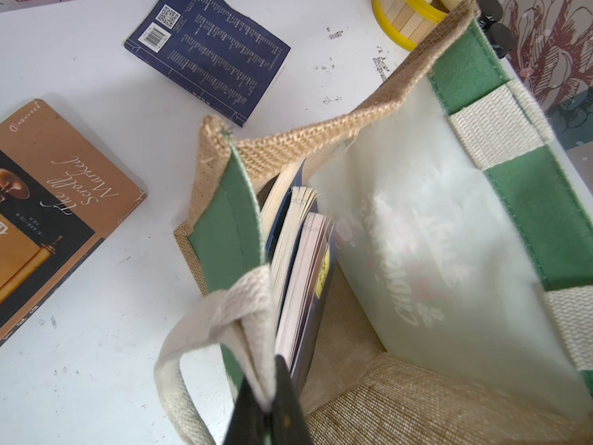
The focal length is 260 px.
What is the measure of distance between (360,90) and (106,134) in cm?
37.1

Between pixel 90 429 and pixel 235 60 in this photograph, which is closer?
pixel 90 429

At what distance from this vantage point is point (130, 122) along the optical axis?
0.31m

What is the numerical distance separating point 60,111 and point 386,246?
387 mm

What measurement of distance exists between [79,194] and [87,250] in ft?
0.19

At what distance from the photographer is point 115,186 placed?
27.5 centimetres

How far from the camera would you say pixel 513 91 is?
0.512 feet

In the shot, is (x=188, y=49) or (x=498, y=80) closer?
(x=498, y=80)

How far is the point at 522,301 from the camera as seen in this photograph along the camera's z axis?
7.43 inches

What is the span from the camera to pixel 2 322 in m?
0.22

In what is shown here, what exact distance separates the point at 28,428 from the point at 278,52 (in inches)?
19.26

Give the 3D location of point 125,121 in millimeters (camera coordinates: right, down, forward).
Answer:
(-214, -119, 306)

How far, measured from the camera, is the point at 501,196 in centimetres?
17.9

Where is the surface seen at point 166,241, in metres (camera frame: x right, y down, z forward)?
(-0.153, 0.020, 0.294)

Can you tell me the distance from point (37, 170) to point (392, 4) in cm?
55.0

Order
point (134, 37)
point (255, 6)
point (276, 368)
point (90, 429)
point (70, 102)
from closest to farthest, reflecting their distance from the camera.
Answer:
point (276, 368), point (90, 429), point (70, 102), point (134, 37), point (255, 6)

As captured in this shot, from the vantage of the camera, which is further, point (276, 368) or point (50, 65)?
point (50, 65)

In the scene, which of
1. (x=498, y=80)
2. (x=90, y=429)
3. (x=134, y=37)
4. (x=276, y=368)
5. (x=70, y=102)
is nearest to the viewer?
(x=276, y=368)

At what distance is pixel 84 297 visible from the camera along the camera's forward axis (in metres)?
0.26

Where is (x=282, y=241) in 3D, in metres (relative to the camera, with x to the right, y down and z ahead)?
(-0.010, 0.011, 0.165)

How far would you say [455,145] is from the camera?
181 millimetres

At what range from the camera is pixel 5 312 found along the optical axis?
22.3cm

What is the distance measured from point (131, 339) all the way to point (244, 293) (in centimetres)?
26.6
